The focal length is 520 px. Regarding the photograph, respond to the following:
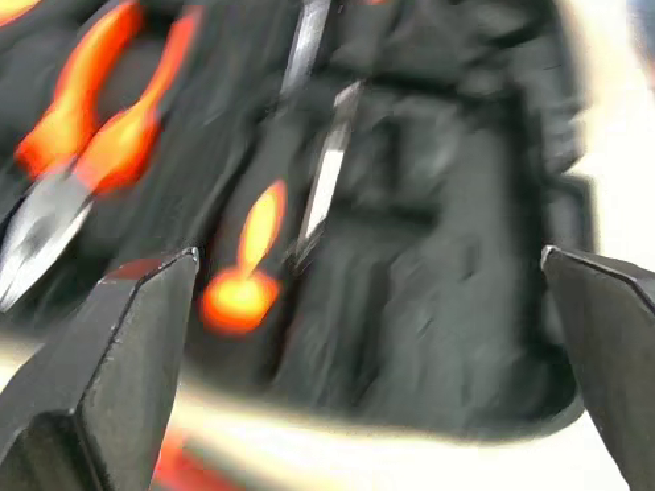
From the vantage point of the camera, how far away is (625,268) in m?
0.079

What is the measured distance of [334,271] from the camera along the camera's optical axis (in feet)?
0.551

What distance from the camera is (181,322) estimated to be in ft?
0.307

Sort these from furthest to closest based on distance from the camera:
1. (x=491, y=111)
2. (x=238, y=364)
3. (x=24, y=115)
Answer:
(x=491, y=111)
(x=24, y=115)
(x=238, y=364)

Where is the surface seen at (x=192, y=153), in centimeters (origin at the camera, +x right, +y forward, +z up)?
(-4.5, 17.5, 3.1)

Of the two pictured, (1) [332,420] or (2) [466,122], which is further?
(2) [466,122]

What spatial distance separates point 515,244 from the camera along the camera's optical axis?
18.6 centimetres

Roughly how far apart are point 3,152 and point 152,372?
13.7 centimetres

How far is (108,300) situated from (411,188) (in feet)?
0.432

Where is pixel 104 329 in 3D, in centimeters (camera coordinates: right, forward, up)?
(-2.8, 6.7, -1.1)

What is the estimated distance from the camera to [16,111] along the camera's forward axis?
18.3 centimetres

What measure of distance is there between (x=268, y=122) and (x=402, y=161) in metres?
0.051

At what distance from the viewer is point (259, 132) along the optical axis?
188 millimetres

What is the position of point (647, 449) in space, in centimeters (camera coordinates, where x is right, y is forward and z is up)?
(4.4, 7.1, -2.8)

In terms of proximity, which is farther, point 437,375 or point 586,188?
point 586,188

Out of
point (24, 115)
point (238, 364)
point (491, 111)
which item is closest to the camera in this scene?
point (238, 364)

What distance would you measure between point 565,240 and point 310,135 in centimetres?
9.7

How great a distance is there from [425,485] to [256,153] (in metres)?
0.118

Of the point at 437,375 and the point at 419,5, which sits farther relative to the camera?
the point at 419,5

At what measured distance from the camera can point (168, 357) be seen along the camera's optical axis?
85mm

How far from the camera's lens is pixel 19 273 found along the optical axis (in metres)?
0.152

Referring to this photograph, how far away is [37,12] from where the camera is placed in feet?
0.665

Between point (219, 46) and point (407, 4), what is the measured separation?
9.0cm
